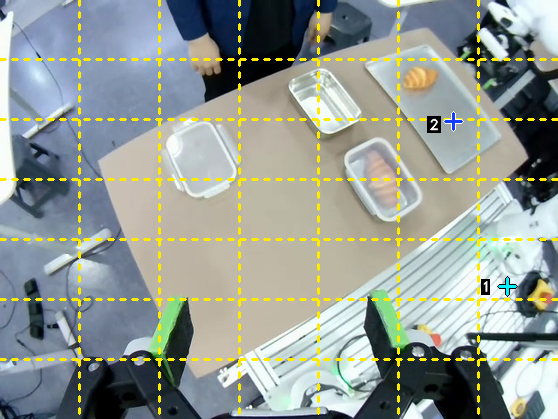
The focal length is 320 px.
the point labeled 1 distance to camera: 85 cm.
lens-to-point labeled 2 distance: 84 cm.
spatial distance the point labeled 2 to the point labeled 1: 58 cm.
